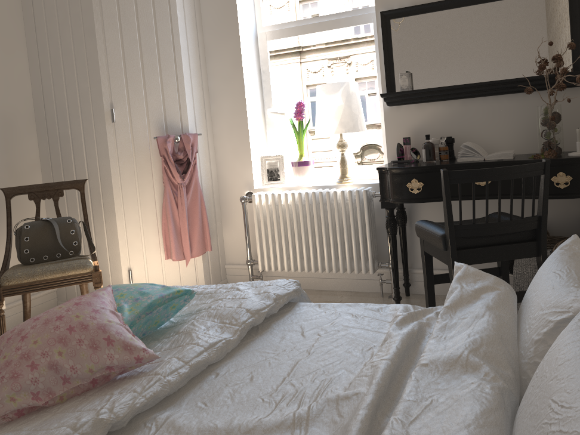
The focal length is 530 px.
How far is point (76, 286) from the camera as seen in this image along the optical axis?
11.8 feet

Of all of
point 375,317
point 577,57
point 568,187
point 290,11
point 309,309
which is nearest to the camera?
point 375,317

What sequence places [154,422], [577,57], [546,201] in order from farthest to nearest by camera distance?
1. [577,57]
2. [546,201]
3. [154,422]

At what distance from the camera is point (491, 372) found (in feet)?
3.50

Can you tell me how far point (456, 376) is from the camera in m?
1.10

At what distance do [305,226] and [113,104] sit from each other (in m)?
1.44

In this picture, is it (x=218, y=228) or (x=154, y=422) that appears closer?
(x=154, y=422)

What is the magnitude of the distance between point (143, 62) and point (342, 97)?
4.23ft

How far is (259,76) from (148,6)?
90 centimetres

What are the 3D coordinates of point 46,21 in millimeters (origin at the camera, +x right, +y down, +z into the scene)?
(-1589, -1275, 3323)

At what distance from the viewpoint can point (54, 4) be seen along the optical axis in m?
3.26

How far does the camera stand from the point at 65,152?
3.44m

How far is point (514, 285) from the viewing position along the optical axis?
2.74 meters

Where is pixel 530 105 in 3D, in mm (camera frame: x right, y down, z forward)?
(1327, -613, 2845)

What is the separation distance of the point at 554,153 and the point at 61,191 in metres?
2.74

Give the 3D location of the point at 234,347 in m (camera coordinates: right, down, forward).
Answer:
(-0.15, 0.35, 1.49)

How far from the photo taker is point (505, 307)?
4.42 ft

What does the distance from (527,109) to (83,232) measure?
2827 millimetres

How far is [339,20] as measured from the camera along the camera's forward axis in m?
3.43

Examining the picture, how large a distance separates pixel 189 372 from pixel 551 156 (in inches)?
81.4

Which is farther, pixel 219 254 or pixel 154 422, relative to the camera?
pixel 219 254

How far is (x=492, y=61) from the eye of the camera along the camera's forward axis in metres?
2.87

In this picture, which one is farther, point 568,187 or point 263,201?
point 263,201
